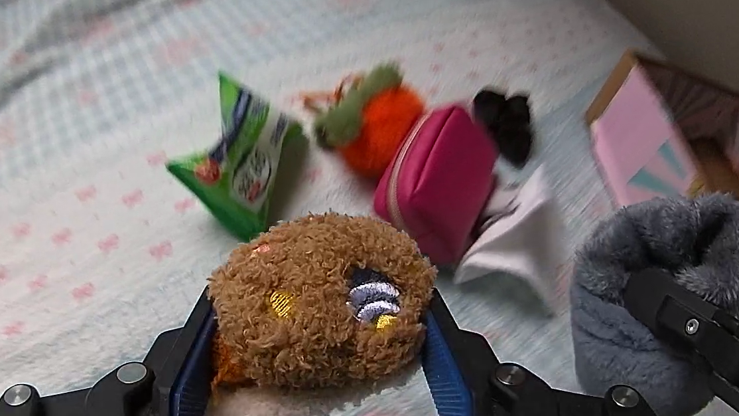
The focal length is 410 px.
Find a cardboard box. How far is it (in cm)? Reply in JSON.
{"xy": [671, 131], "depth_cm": 25.4}
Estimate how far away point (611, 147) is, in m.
0.34
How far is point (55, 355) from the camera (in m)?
0.20
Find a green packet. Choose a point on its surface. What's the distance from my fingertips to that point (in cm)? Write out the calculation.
Where the fingertips would meet: at (323, 301), depth ≈ 13.1 cm
Green packet: at (231, 177), depth ≈ 24.4 cm
Ahead = object depth - fingertip depth = 24.4 - 13.1 = 11.3 cm
Right of the fingertips ≈ -5.5 cm
Down from the fingertips ≈ -4.5 cm
Distance = sqrt(ahead^2 + right^2 + down^2) = sqrt(11.3^2 + (-5.5)^2 + (-4.5)^2) = 13.3 cm
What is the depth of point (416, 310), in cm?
9.6
